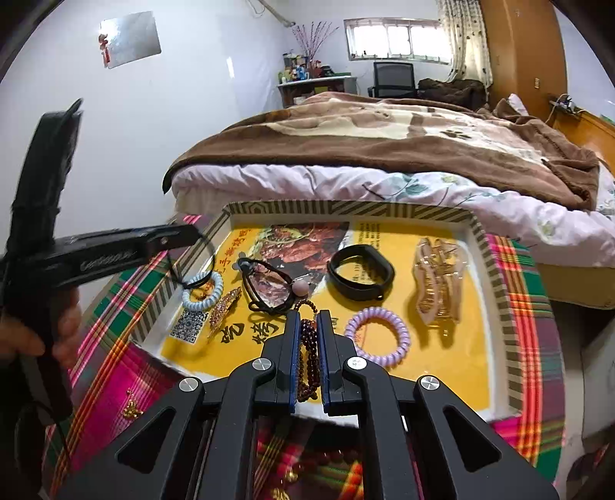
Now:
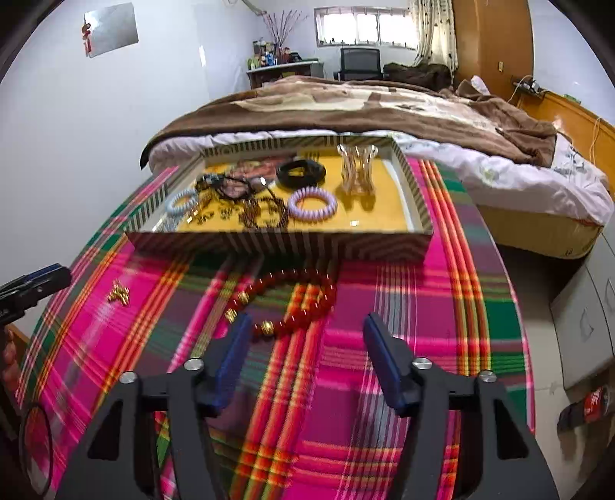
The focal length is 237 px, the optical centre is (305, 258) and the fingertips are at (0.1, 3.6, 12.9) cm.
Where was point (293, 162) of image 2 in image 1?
[348, 248]
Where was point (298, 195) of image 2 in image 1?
[359, 319]
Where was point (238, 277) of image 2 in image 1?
[282, 443]
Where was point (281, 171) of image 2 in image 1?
[334, 265]
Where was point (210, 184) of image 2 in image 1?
[237, 272]
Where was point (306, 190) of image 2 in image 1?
[369, 310]
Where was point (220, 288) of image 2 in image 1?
[260, 452]
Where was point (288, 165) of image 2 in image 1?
[341, 254]
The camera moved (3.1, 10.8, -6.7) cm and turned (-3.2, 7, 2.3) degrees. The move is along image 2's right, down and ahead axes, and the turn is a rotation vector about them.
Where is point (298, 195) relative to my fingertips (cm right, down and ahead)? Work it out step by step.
Match in image 1: (359, 319)
Lens distortion: small
Without the rotation = (359, 319) rotated by (3.2, -7, -2.3) degrees = (331, 302)
Parallax in y = 302 − 195 = 107 px
Pixels from centre = 302 − 258 = 44 px
Depth = (focal length × move down − pixels from centre × move ahead) ÷ parallax = (237 × 10.8 − 44 × (-6.7)) ÷ 107 = (2559.6 − (-294.8)) ÷ 107 = 2854.4 ÷ 107 = 26.7 cm
Right of the camera = (x − centre x) × depth ÷ focal length = (298 − 305) × 26.7 ÷ 237 = -0.8 cm
Down from the camera = (y − centre y) × depth ÷ focal length = (195 − 258) × 26.7 ÷ 237 = -7.1 cm
From the fingertips = (right, down, depth) − fingertips = (-0.8, -7.1, 26.7) − (0.1, 3.6, 12.9) = (-0.9, -10.7, 13.8) cm
If I closed now, would that point be between the fingertips? no
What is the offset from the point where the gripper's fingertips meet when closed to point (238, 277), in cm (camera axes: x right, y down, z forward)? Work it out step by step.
Match in image 1: (282, 443)
Lens distortion: too large to triangulate
Estimated depth ≈ 20.0 cm
Right of the camera = (x − centre x) × depth ÷ focal length = (238 − 305) × 20.0 ÷ 237 = -5.7 cm
Down from the camera = (y − centre y) × depth ÷ focal length = (277 − 258) × 20.0 ÷ 237 = 1.6 cm
From the fingertips = (right, down, depth) − fingertips = (-5.7, 1.6, 20.0) − (0.1, 3.6, 12.9) = (-5.8, -2.0, 7.1) cm
If I closed now, would that point be between the fingertips? no
